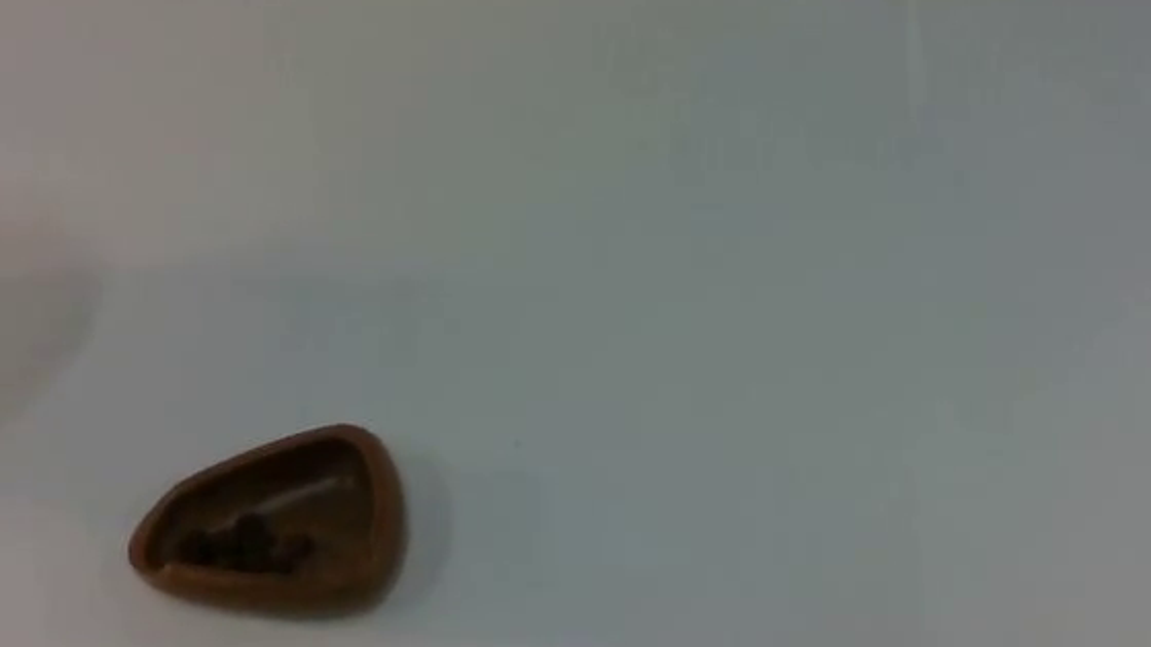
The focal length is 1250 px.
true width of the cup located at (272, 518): 62 mm.
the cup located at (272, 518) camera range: 460 mm.
